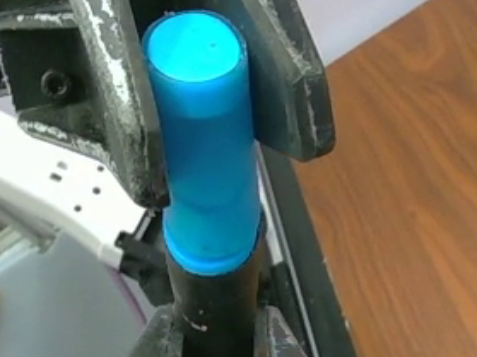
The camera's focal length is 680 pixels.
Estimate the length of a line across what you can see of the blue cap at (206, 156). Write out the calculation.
True size ≈ 4.1 cm
Endpoints: (191, 11), (219, 273)
Apparent size = √((219 - 191)² + (273 - 11)²) = 263 px
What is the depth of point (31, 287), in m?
0.81
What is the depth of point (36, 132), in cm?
14.2
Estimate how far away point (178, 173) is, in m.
0.10
